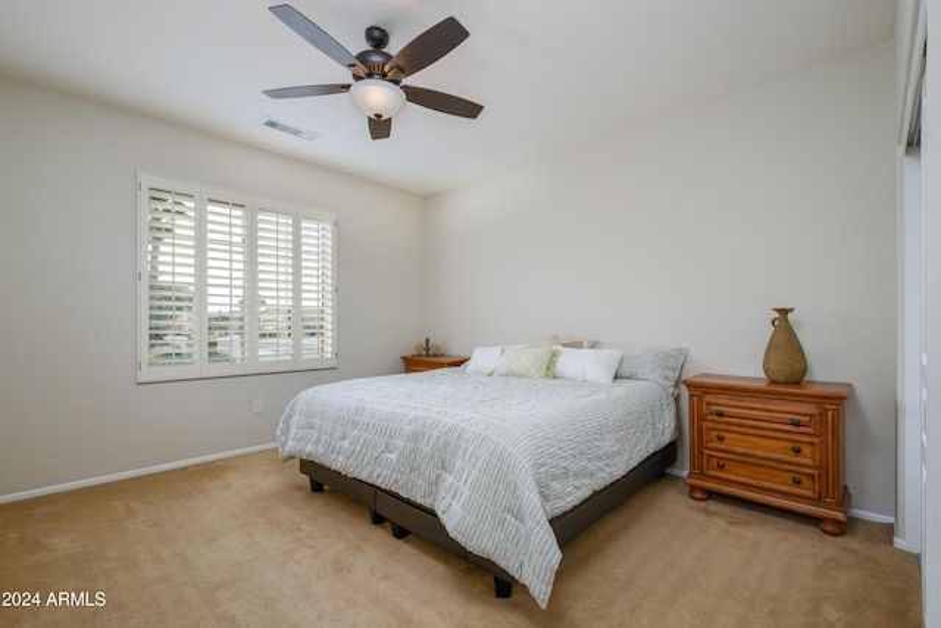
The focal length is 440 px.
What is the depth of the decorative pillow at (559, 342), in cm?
399.0
